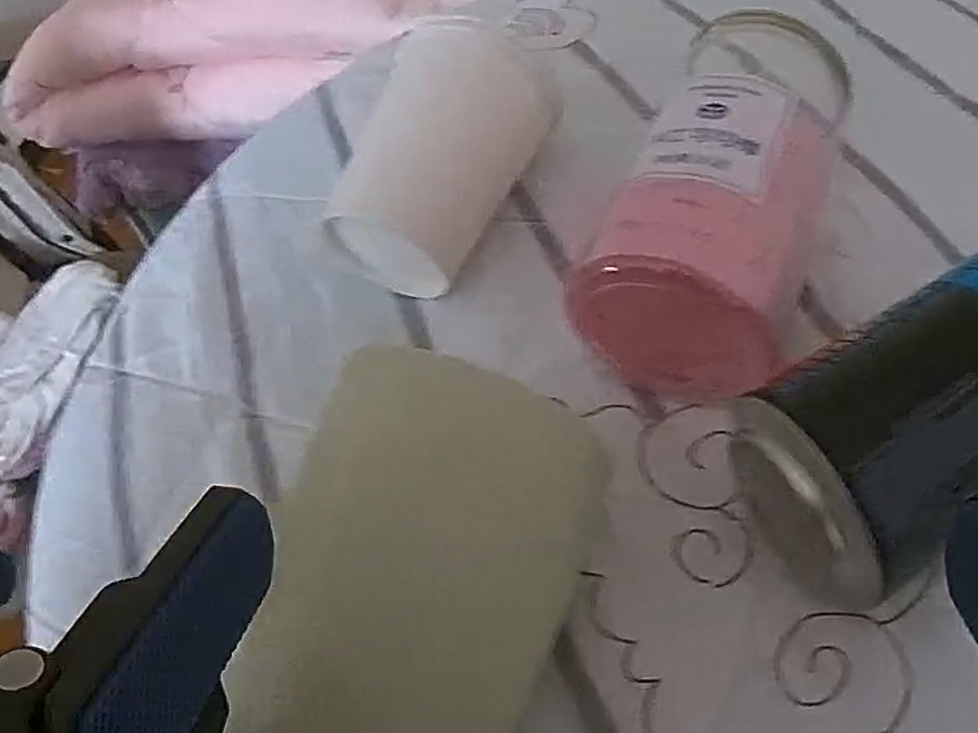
Query: Which side of the photo is the pink jar on, right or left?
Result: Right
Query: If the white cup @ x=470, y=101 is struck on the side facing toward the pink jar, which way does it get knocked from the camera's view, left or right?
Result: Left
